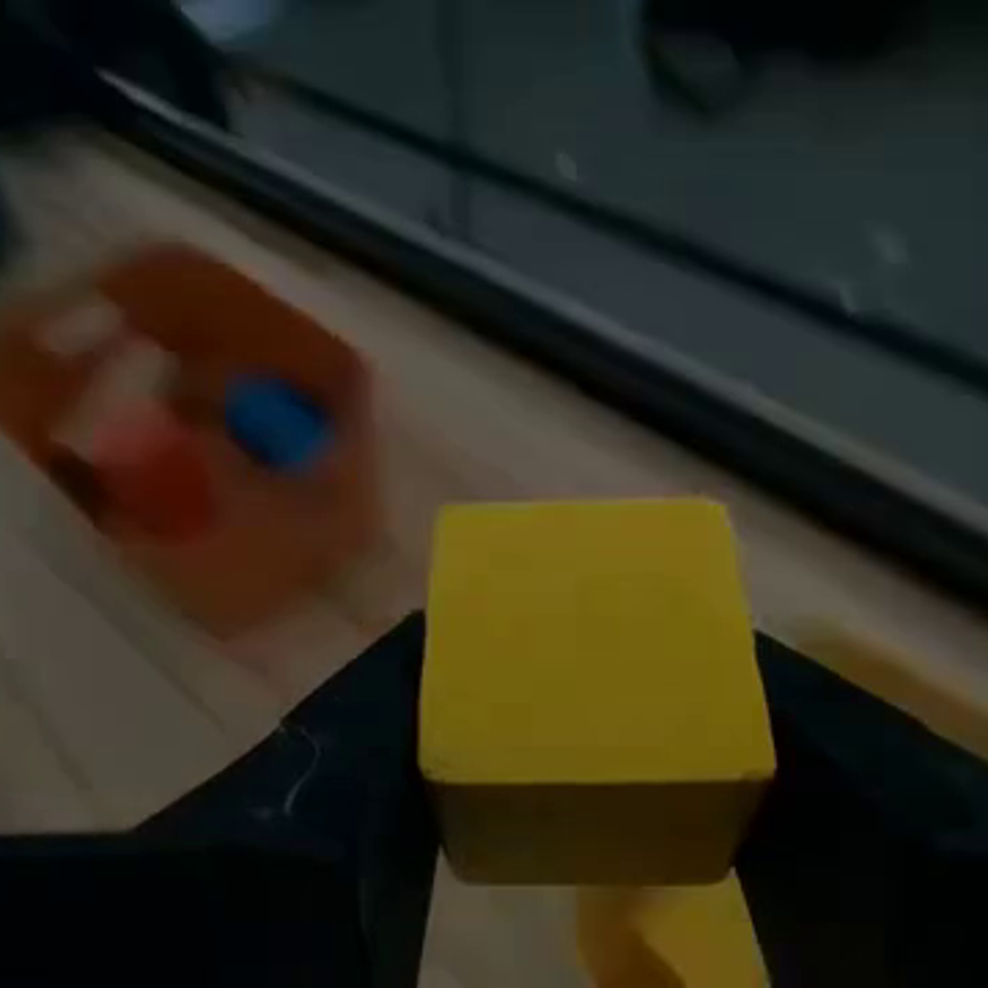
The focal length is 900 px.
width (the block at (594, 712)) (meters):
0.031
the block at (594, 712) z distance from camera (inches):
3.2
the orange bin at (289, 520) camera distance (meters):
0.284
